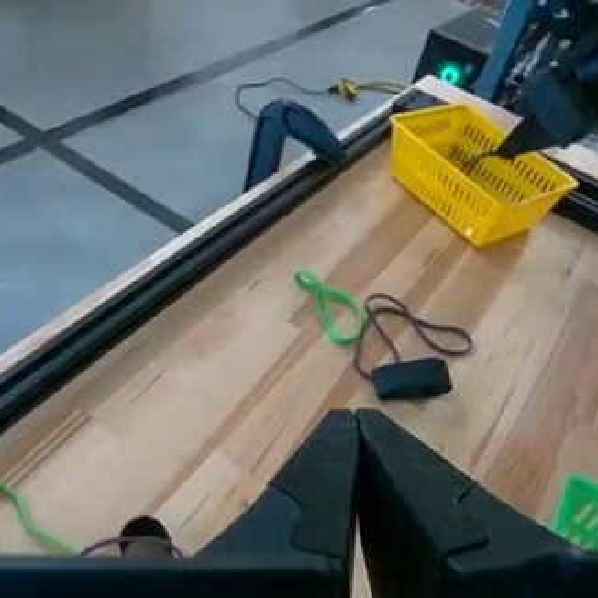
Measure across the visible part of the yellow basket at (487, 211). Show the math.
Actual span ≈ 16.7 cm
Edges: (395, 116), (536, 221)
Span in the image = √((536 - 395)² + (221 - 116)²) = 176 px
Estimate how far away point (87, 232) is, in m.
1.746
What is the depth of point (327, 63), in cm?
295.5
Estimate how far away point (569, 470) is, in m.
0.389
